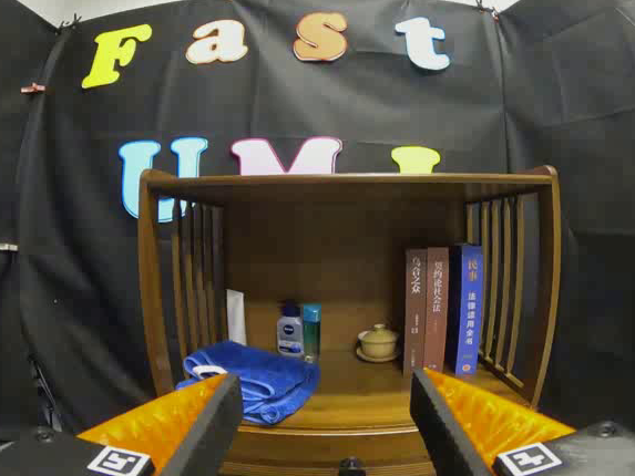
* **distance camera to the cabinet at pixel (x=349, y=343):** 76.5 centimetres
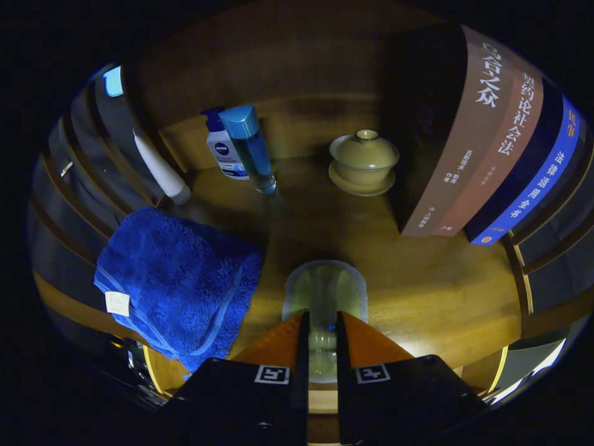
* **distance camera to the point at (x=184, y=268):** 15.3 centimetres
